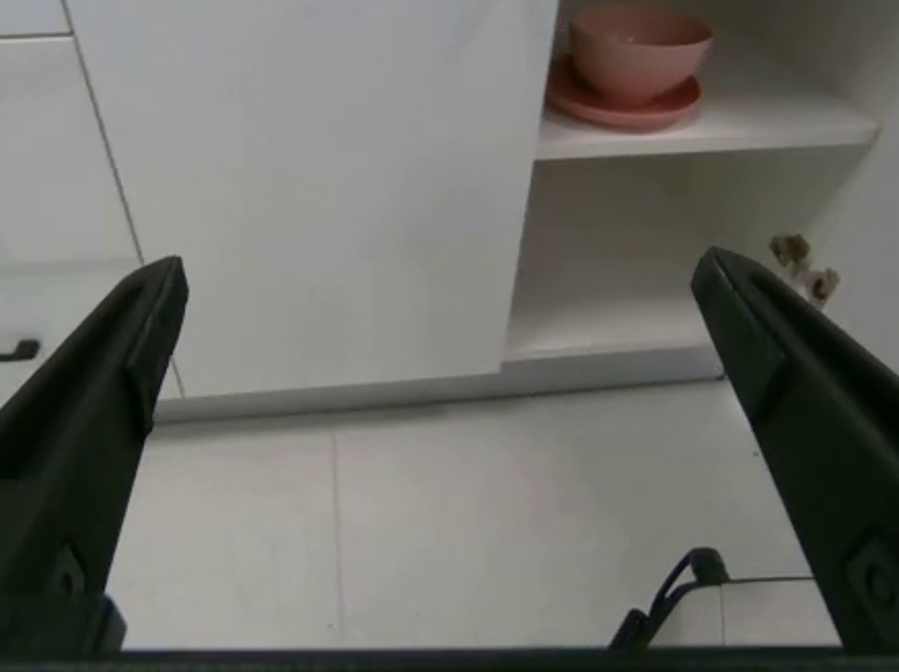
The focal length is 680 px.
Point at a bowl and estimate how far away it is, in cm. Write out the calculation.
Location: (626, 54)
Opposite edges: (572, 54), (704, 54)
Apparent size = 704 - 572 = 132 px
Real size ≈ 12.9 cm
Distance from the camera = focal length · real size / apparent size = 680 · 12.9 / 132 = 66.5 cm
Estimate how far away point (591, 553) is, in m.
0.786
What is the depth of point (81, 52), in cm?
54.1
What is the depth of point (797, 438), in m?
0.101
